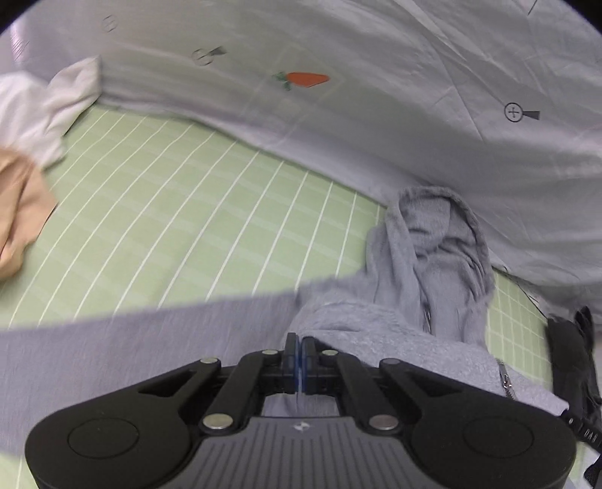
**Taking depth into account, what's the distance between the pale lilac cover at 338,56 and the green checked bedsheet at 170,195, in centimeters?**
26.1 centimetres

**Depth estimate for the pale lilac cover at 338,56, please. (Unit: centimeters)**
25.5 centimetres

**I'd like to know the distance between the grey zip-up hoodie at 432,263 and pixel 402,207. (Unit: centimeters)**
8.9 centimetres

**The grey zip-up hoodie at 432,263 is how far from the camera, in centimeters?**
36.2 centimetres

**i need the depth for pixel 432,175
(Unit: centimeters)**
37.5 centimetres

